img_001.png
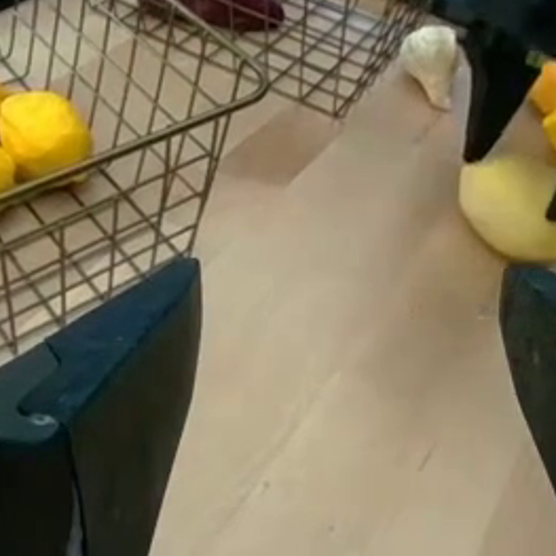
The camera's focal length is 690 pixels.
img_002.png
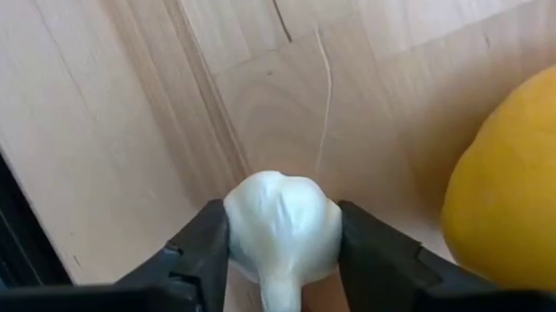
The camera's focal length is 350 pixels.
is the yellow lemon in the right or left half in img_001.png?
Left
